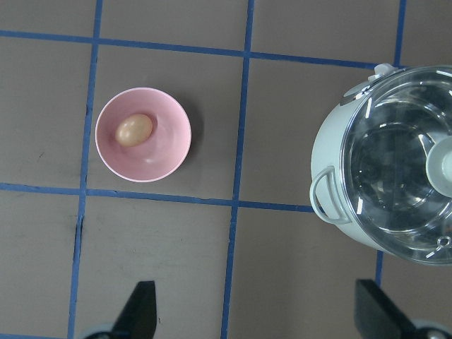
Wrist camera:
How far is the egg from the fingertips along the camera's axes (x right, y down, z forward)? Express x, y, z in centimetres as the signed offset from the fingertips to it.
[-15.4, -11.7, 33.0]
